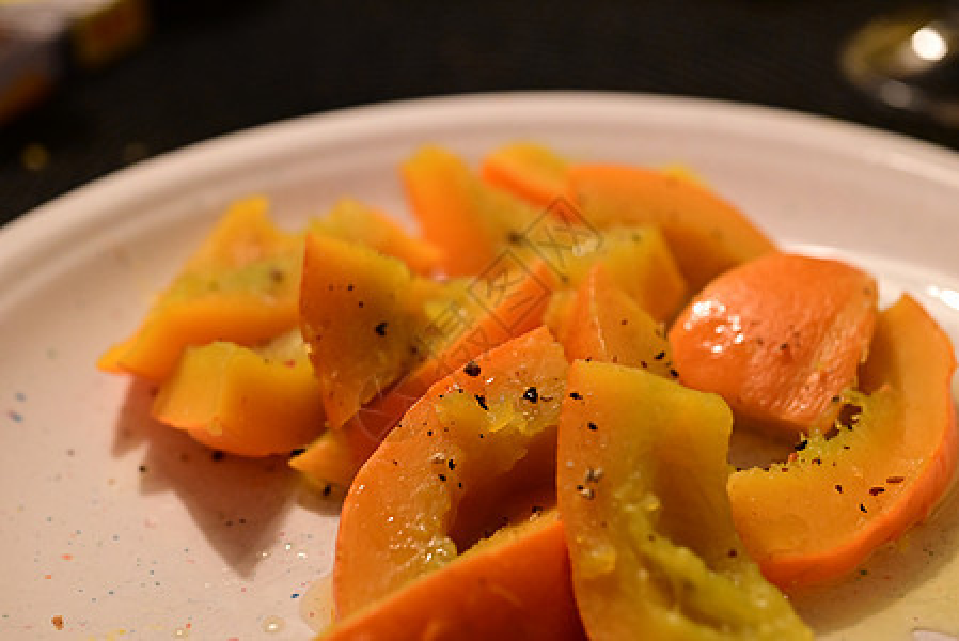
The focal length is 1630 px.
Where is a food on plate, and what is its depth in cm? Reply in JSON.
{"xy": [859, 462], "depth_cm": 33.1}
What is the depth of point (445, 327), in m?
0.363
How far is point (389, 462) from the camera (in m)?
0.318
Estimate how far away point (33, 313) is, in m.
0.393
